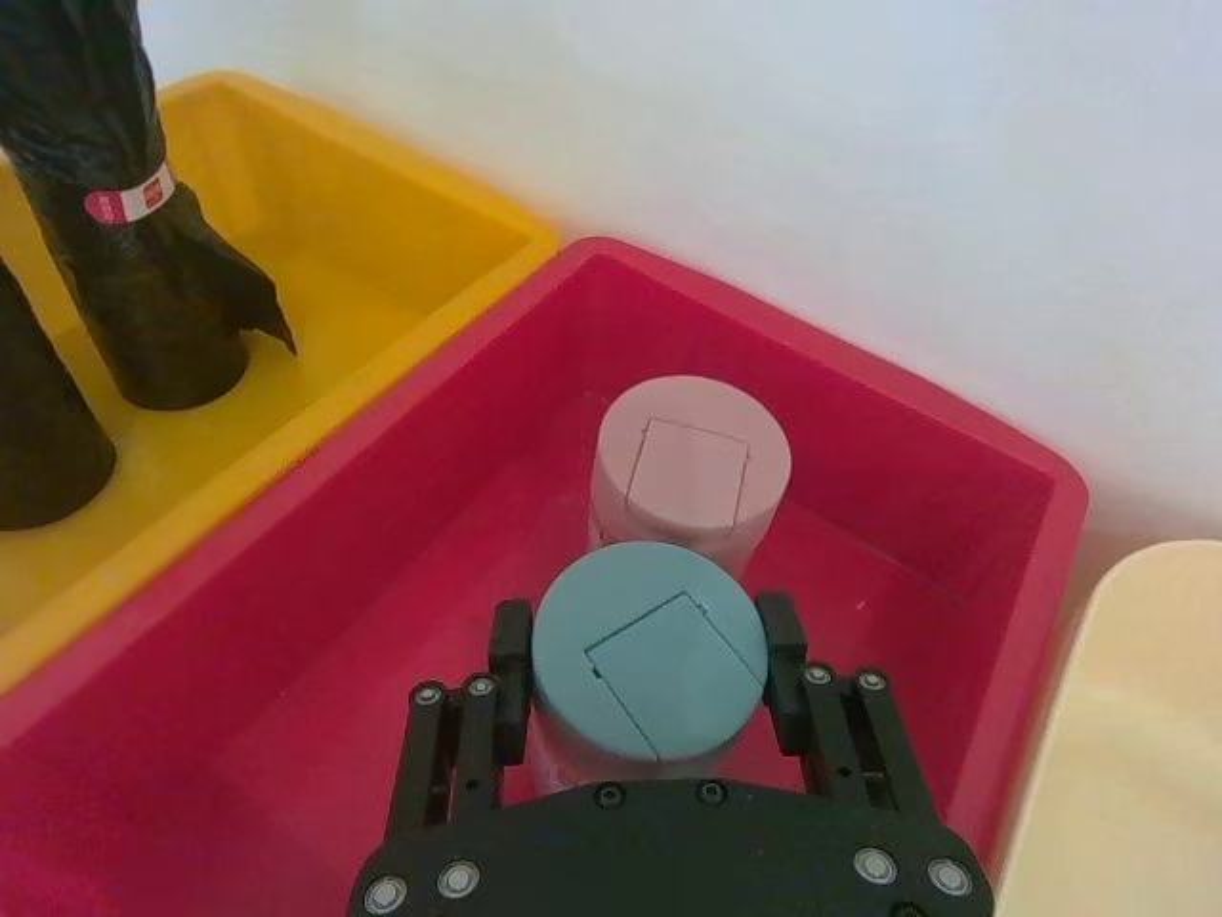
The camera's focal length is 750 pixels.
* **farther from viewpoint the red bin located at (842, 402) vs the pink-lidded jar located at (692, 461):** The red bin.
